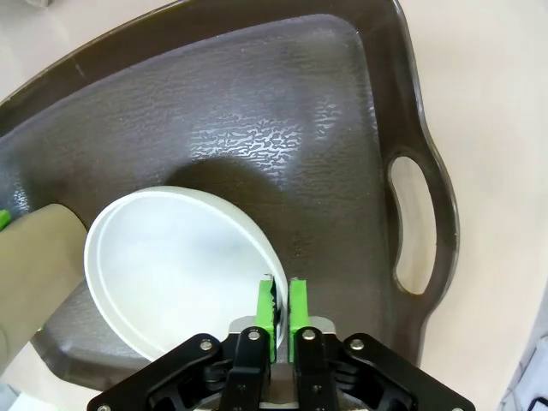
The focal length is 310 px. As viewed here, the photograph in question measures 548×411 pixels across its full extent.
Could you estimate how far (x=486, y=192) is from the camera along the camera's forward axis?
0.536ft

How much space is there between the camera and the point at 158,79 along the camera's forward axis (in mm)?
158

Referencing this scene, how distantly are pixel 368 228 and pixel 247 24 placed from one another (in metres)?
0.134

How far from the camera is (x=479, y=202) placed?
16.6cm

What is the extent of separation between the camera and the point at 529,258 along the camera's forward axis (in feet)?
0.568

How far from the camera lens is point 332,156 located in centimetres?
16.5

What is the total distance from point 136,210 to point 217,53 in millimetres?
94

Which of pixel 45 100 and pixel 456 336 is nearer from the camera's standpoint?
pixel 45 100

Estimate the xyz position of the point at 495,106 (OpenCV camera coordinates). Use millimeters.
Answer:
(131, -62, 144)

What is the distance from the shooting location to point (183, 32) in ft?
0.470

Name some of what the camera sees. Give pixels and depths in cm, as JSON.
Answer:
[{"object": "bowl", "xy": [172, 266], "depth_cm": 17.5}]

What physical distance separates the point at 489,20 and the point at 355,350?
0.190 m

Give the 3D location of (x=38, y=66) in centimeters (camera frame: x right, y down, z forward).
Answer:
(-17.8, -10.9, 16.6)

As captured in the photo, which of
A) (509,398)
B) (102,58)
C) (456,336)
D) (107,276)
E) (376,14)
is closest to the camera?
(376,14)

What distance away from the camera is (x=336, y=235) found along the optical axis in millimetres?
183

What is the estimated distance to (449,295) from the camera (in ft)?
0.630

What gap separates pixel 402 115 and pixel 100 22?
19.2 cm

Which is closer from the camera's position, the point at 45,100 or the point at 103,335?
the point at 45,100
